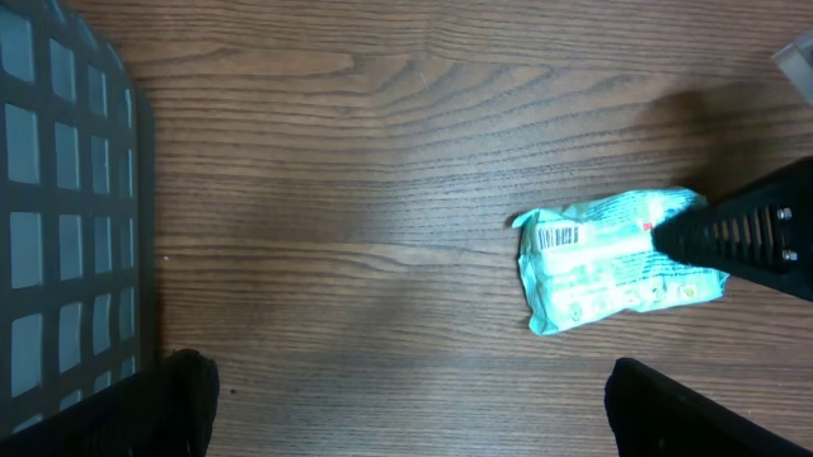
Measured along the approach axis, the fingertips are short of the teal packet by 14.1cm.
To line the gripper up with the teal packet, it needs to move 11.2cm to the right.
